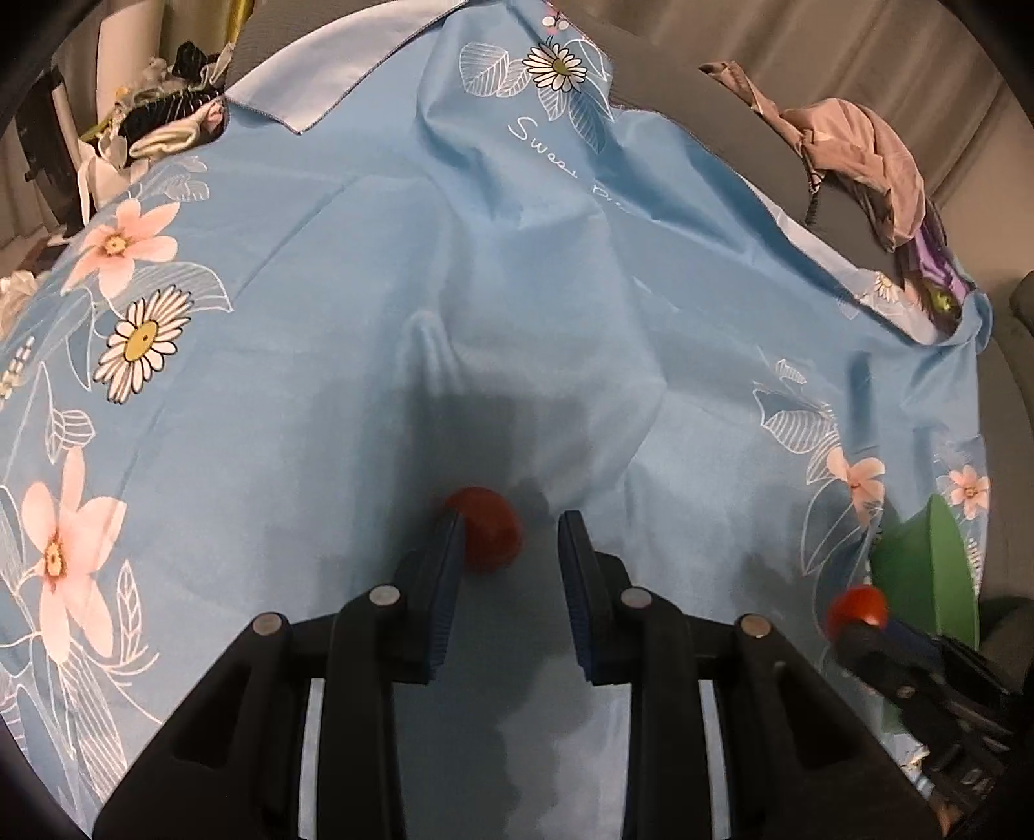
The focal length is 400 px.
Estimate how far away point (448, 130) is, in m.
0.243
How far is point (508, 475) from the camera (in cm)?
15.6
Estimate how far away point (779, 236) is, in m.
0.379
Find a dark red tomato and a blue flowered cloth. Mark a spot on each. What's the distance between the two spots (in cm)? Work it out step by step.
Dark red tomato: pixel (493, 529), depth ≈ 13.4 cm
Blue flowered cloth: pixel (490, 275), depth ≈ 21.1 cm
Gap in the image plane ≈ 12.0 cm
Depth gap = 21.1 - 13.4 = 7.7 cm
Total distance = √(gap in the image plane² + depth gap²) = √(12.0² + 7.7²) = 14.3 cm
